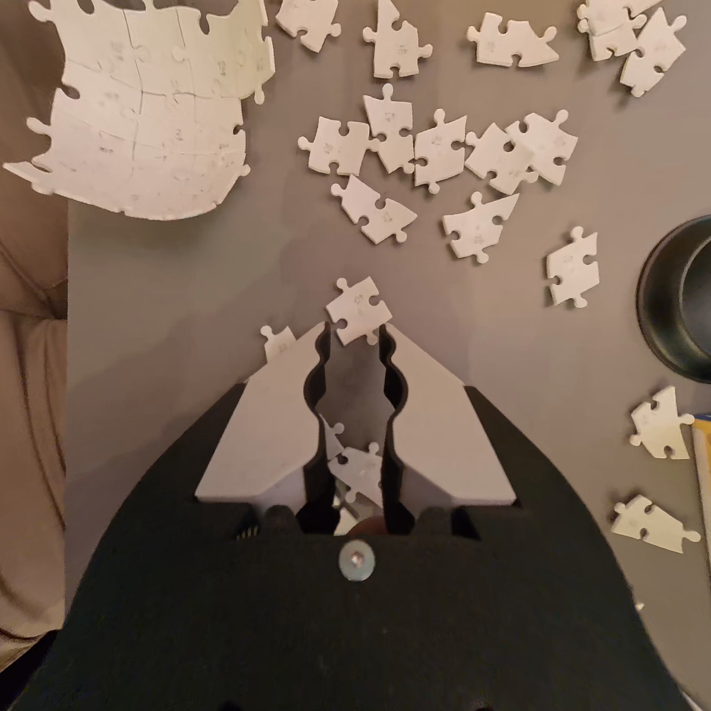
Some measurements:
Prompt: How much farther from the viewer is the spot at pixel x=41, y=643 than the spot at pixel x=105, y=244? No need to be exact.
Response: 13cm

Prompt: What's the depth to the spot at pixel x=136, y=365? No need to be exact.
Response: 16cm

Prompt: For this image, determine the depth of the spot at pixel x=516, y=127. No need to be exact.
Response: 16cm

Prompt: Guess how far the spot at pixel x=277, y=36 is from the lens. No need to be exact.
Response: 16cm

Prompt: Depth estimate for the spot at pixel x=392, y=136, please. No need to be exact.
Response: 16cm

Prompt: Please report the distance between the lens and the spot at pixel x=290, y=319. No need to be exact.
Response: 16cm

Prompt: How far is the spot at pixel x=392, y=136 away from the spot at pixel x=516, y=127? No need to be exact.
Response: 6cm

